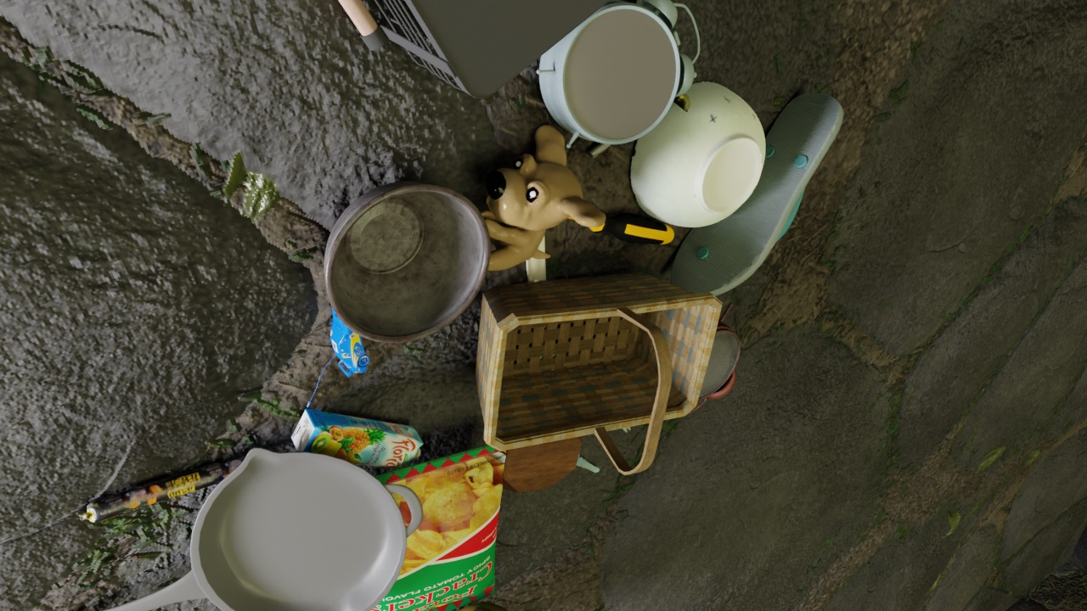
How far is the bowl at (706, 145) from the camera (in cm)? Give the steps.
Edges: (644, 212), (751, 107)
Real size across the view ≈ 15.5 cm
Size in pixels = sqrt((751 - 644)^2 + (212 - 107)^2) = 150 px
Focal length ≈ 780 px
Distance from the camera = focal length * real size / size in pixels = 780 * 15.5 / 150 = 80.6 cm
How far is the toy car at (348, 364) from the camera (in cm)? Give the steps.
Edges: (333, 310), (306, 408)
Real size across the view ≈ 9.1 cm
Size in pixels = sqrt((333 - 306)^2 + (408 - 310)^2) = 102 px
Distance from the camera = focal length * real size / size in pixels = 780 * 9.1 / 102 = 69.6 cm
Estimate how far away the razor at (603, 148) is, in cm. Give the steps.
Edges: (587, 151), (690, 100)
Real size across the view ≈ 11.1 cm
Size in pixels = sqrt((690 - 587)^2 + (151 - 100)^2) = 115 px
Distance from the camera = focal length * real size / size in pixels = 780 * 11.1 / 115 = 75.3 cm
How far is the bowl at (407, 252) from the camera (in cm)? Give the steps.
Edges: (324, 262), (488, 262)
Real size across the view ≈ 14.1 cm
Size in pixels = 488 - 324 = 164 px
Distance from the camera = focal length * real size / size in pixels = 780 * 14.1 / 164 = 67.1 cm
